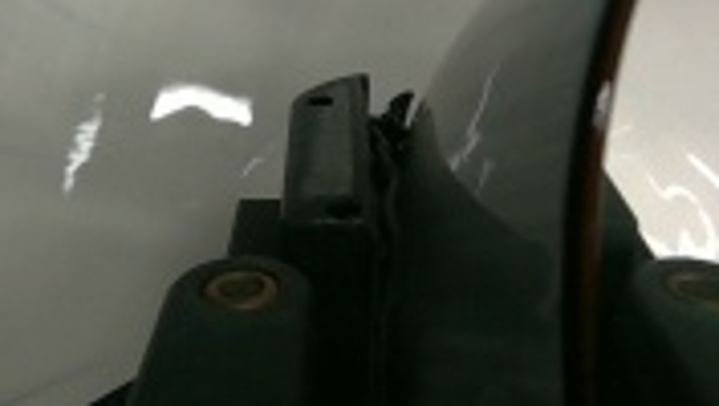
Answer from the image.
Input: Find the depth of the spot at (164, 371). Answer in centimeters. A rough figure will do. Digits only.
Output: 6
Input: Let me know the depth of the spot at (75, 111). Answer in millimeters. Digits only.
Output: 114
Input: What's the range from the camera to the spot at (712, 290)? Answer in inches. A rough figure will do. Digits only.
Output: 3
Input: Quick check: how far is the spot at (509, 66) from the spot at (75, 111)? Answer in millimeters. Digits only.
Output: 59
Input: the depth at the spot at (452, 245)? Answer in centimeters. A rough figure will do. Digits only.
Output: 8
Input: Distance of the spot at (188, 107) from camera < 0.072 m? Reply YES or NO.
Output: NO
